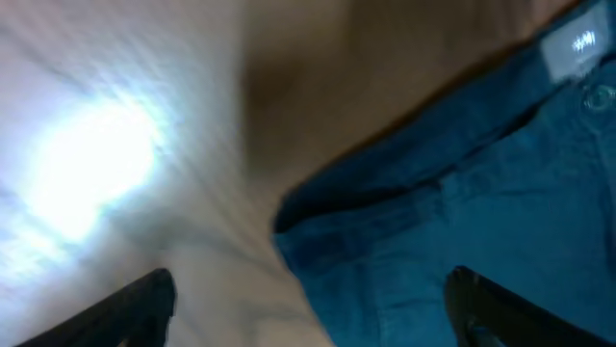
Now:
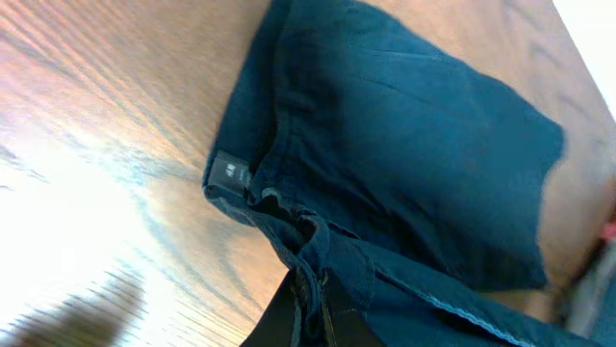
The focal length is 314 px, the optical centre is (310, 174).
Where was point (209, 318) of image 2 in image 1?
out of view
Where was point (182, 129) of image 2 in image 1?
[232, 189]
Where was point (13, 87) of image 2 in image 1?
[5, 101]
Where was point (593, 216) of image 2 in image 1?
out of view
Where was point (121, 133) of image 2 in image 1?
[148, 183]
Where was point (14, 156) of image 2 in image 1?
[5, 194]
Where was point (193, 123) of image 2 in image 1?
[250, 184]
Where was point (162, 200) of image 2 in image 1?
[187, 269]
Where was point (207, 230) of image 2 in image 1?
[236, 309]
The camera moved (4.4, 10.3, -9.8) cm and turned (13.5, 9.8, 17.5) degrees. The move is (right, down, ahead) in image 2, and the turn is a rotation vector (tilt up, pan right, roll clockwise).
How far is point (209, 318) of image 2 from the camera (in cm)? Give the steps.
Same point in image 1: out of view, so can't triangulate
Depth ≈ 27.5 cm
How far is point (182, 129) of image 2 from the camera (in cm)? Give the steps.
Same point in image 1: (232, 189)
Lens distortion: small
Without the rotation = (232, 189) rotated by (-13.5, -9.8, -17.5) degrees = (188, 302)
Disparity in y = 302 - 129 = 173 px
Pixels from centre = 302 - 174 = 128 px
Depth = (focal length * move down - pixels from centre * move ahead) / disparity = (314 * 10.3 - 128 * (-9.8)) / 173 = (3234.2 - (-1254.4)) / 173 = 4488.6 / 173 = 25.9 cm
